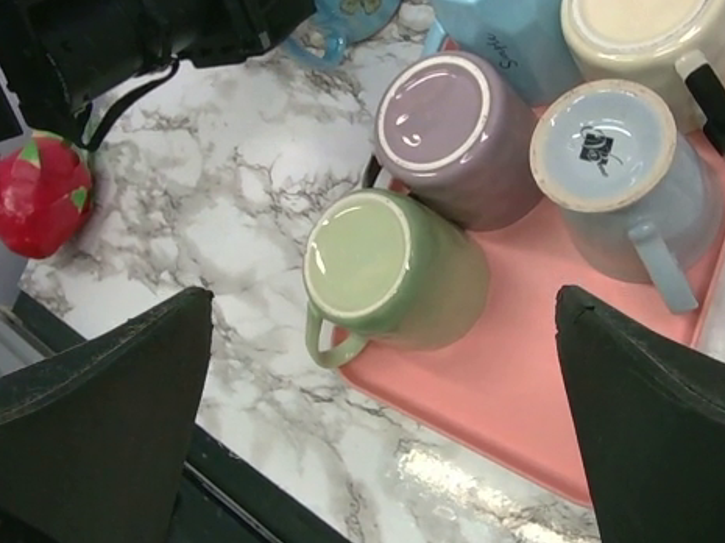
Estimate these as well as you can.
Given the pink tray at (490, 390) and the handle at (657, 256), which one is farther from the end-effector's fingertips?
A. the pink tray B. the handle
A
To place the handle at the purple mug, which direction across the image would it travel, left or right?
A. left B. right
A
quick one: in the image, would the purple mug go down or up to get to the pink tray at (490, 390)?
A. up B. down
B
